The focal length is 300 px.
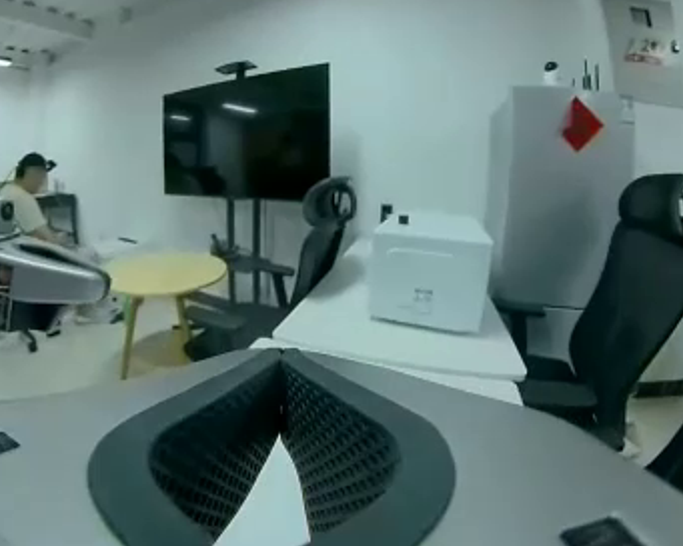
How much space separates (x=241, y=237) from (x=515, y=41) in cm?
285.6

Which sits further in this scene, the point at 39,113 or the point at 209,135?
the point at 39,113

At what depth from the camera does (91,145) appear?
2984 millimetres

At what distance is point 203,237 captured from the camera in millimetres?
2880

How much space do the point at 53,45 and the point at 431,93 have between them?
18.495 ft

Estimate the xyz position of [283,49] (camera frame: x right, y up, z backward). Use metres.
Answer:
(-0.442, 1.985, -2.165)

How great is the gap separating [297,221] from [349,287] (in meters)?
1.297

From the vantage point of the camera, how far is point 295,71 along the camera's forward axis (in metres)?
1.687

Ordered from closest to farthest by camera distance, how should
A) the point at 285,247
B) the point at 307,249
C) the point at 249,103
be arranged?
the point at 307,249 < the point at 249,103 < the point at 285,247

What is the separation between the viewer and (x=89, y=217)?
3.313m

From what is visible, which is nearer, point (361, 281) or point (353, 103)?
point (361, 281)

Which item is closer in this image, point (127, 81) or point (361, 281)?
point (361, 281)

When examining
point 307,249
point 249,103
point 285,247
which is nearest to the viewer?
point 307,249

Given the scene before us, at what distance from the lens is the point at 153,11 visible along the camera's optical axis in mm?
2254

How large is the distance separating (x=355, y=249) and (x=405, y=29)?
1817 millimetres

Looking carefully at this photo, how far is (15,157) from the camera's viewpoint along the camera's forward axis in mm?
3035

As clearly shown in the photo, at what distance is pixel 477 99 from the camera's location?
6.581ft

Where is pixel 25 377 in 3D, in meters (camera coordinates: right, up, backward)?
(-2.135, -0.907, -1.424)

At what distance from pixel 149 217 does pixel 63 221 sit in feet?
6.957

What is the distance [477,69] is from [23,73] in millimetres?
6804

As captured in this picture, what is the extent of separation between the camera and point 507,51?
184.4cm

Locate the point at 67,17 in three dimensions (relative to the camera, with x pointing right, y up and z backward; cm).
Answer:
(-356.2, 331.8, -197.1)

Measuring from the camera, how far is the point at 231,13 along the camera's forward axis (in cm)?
212.9
